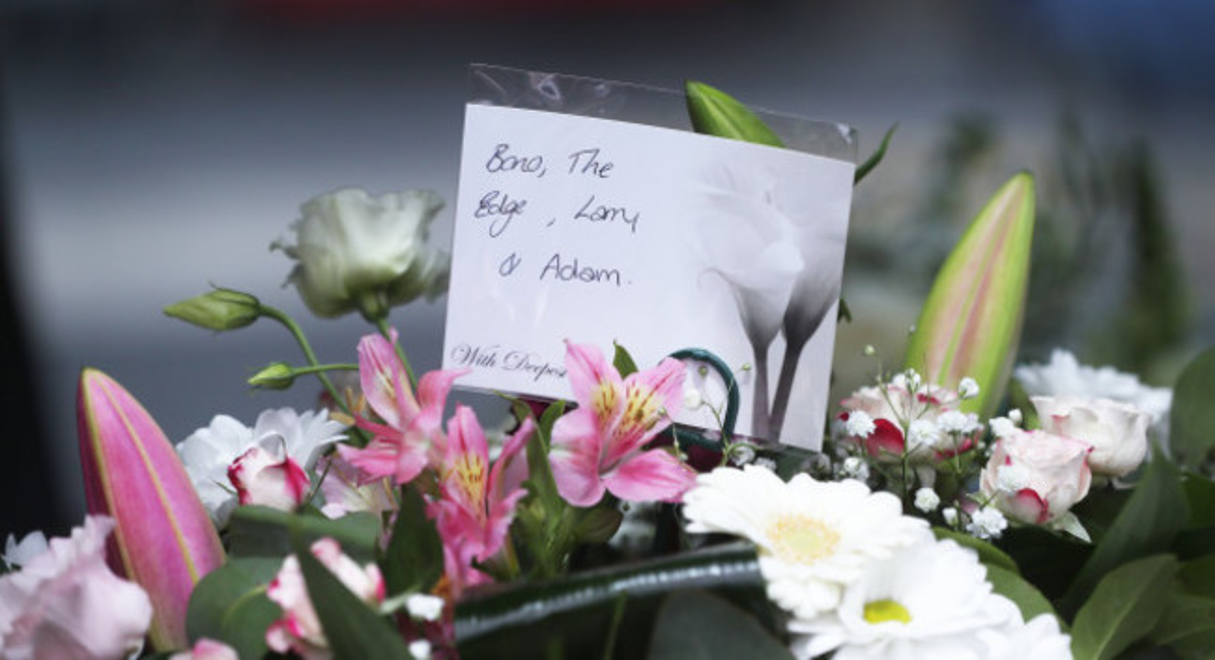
Query: is the white gerbera daisy seen at x=802, y=530 further away than 20 cm from cam
Result: Yes.
Query: is the pink lily bud seen at x=144, y=503 further away than 99 cm from cam
Result: No.
Query: is the pink alstroemeria flower seen at x=477, y=490 further away than 78 cm from cam
Result: No.
Query: is the handwritten note further away than 20 cm from cam
Result: Yes.
